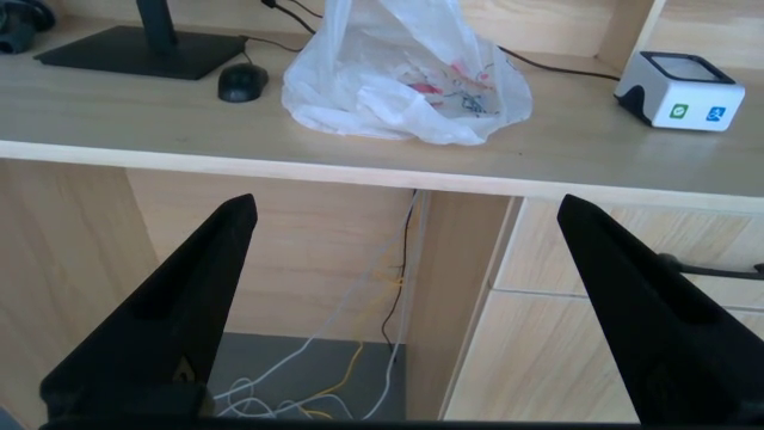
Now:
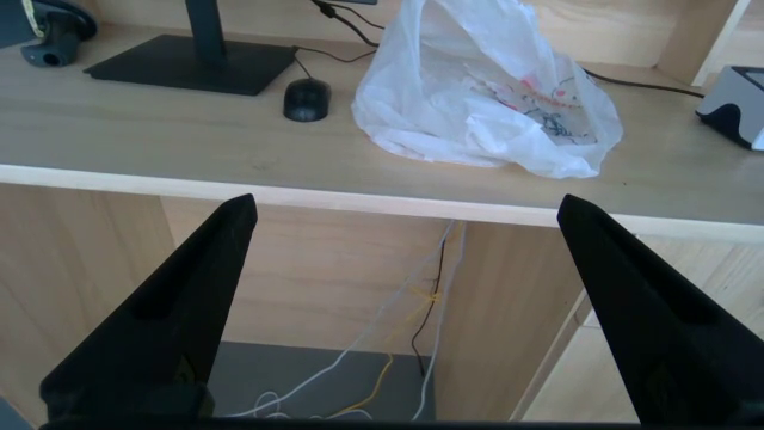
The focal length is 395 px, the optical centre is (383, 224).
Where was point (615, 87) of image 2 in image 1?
[552, 74]
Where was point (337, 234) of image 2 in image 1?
[303, 222]
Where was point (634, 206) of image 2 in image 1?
[522, 171]
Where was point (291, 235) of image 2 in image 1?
[260, 223]
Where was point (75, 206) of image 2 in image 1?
[40, 191]
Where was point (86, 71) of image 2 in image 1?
[36, 57]
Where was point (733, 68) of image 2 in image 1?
[641, 53]
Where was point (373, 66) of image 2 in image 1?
[302, 51]
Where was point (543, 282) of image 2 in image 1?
[470, 254]
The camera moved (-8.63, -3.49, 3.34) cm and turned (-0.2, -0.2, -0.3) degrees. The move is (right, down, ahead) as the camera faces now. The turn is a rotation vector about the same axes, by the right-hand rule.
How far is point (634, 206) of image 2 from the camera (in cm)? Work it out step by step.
Match in image 1: (522, 171)
Lens distortion: small
Without the rotation = (522, 171) rotated by (0.2, 0.2, 0.3) degrees = (524, 170)
Parallax in x = 524 − 634 = -110 px
Pixels from centre = 524 − 383 = 141 px
Depth = (focal length × move right − pixels from centre × move ahead) ÷ parallax = (395 × (-8.63) − 141 × 3.34) ÷ (-110) = (-3408.85 − 470.94) ÷ (-110) = -3879.79 ÷ (-110) = 35.3 cm
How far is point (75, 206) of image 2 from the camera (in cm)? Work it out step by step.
Match in image 1: (40, 191)
Lens distortion: small
Without the rotation = (40, 191) rotated by (0.2, 0.2, 0.3) degrees = (42, 188)
Parallax in x = 42 − 75 = -33 px
Pixels from centre = 42 − 383 = -341 px
Depth = (focal length × move right − pixels from centre × move ahead) ÷ parallax = (395 × (-8.63) − (-341) × 3.34) ÷ (-33) = (-3408.85 − (-1138.94)) ÷ (-33) = -2269.91 ÷ (-33) = 68.8 cm
